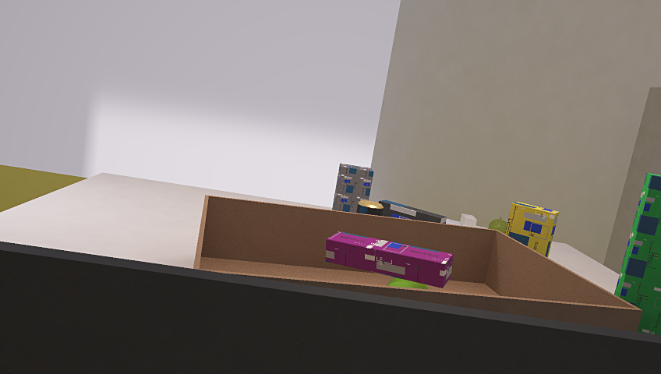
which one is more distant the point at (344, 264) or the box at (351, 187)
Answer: the box at (351, 187)
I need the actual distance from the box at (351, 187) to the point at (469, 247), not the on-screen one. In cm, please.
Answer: 39.5 centimetres
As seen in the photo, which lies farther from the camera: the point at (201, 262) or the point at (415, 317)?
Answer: the point at (201, 262)
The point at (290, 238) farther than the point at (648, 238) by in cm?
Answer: 26.9 centimetres
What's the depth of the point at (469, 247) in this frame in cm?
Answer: 109.7 centimetres
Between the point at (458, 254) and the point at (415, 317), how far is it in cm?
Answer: 66.1 centimetres
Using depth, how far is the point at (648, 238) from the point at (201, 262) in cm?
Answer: 71.7 centimetres
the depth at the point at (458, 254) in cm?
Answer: 109.5 centimetres
